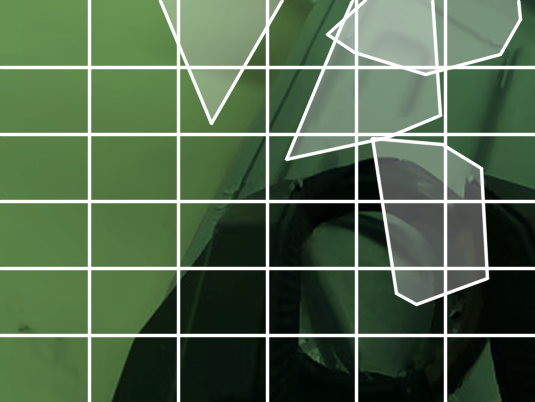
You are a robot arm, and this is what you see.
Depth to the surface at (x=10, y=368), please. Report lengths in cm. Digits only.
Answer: 12.4
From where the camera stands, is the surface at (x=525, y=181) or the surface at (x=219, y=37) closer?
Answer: surface at (x=525, y=181)
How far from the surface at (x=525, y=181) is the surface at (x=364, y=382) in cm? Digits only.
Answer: 5.6
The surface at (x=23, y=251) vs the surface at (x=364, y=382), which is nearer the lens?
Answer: surface at (x=364, y=382)
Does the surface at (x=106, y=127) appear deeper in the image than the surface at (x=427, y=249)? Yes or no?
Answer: yes
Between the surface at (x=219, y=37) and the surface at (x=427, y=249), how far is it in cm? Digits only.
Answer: 7.4
